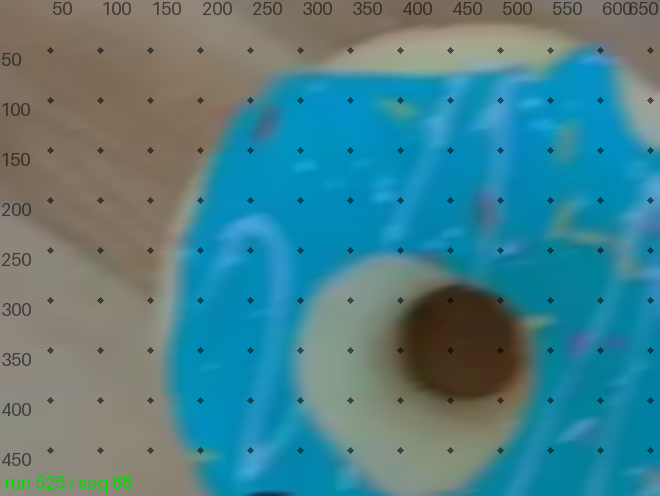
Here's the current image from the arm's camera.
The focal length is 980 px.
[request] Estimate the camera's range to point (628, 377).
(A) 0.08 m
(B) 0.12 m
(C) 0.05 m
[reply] (B)
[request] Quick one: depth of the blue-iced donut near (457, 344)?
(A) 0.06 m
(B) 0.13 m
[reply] (B)
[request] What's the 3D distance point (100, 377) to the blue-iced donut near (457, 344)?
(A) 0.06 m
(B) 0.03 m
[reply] (A)
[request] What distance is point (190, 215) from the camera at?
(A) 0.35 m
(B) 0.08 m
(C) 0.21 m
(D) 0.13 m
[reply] (D)
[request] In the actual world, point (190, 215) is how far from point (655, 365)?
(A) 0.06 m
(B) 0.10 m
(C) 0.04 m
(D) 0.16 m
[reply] (A)
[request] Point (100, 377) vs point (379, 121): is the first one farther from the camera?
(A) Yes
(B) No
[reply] (A)
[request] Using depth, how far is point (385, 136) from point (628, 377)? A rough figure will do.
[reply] 0.04 m.
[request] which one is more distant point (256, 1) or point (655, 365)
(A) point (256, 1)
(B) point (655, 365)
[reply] (A)
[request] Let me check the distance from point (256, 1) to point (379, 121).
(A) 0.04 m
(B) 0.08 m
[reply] (A)
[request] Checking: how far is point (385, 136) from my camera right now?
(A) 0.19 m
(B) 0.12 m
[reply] (B)
